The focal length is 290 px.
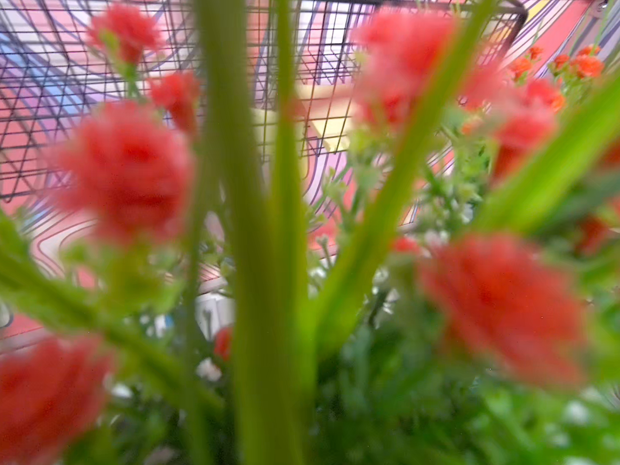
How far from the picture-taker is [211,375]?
0.08m

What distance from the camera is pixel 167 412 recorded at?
0.165ft

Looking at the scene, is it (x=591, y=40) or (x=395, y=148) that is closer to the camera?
(x=395, y=148)

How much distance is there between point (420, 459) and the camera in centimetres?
6.8

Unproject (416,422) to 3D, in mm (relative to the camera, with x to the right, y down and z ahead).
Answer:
(26, 43, 72)

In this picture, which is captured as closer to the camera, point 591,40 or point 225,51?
point 225,51

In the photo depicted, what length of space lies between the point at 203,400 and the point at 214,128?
71 millimetres

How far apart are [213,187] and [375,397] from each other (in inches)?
1.79

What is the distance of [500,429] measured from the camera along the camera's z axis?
1.98 inches

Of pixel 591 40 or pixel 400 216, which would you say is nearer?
pixel 400 216

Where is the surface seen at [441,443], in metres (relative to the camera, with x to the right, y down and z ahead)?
(0.030, 0.045, 0.067)

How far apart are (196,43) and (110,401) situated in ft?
0.17

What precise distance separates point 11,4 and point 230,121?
31.9 cm

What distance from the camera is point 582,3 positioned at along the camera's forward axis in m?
0.41

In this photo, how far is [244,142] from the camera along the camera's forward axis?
39 mm

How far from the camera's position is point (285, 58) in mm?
66

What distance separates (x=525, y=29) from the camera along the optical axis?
420 mm

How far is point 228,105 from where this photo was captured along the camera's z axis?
0.127ft

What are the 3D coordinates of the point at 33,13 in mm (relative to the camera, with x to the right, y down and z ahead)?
(-226, -167, 221)
